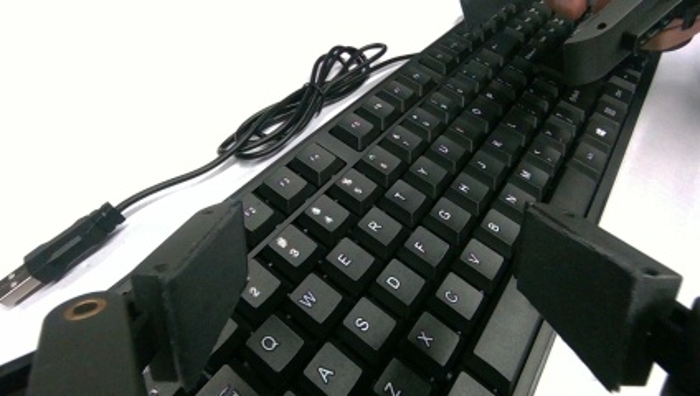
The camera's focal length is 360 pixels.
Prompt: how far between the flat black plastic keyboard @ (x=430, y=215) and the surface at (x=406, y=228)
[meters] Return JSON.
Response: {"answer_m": 0.011}

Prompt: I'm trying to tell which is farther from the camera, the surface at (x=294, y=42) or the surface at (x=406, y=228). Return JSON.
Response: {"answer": "surface at (x=294, y=42)"}

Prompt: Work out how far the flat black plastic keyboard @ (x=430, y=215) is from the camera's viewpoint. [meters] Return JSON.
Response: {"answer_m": 0.145}

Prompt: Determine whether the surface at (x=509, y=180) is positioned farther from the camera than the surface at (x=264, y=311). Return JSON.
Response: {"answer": true}

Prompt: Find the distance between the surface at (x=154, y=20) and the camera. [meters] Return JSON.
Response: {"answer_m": 0.253}

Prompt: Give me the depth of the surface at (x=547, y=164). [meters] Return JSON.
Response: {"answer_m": 0.171}

